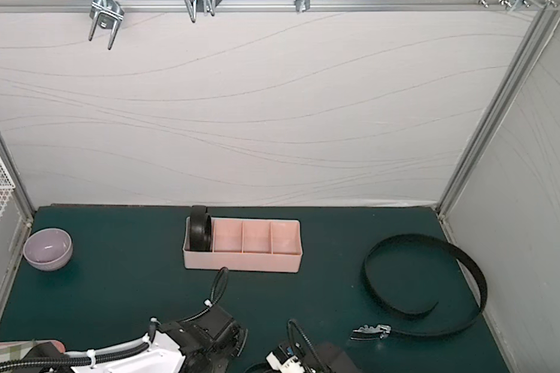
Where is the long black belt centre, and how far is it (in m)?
(200, 228), 1.029 m
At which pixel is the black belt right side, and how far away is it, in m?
(361, 331), 0.956 m
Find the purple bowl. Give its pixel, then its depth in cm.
(47, 249), 109.9 cm
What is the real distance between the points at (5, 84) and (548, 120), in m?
1.149
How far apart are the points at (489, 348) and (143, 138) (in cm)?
94.2
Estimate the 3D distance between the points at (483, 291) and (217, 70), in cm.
81.4
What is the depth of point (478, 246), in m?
1.121
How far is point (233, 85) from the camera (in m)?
0.992
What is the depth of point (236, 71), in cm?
95.4
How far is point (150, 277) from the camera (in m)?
1.105
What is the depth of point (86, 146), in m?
1.101
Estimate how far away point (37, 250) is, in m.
1.092
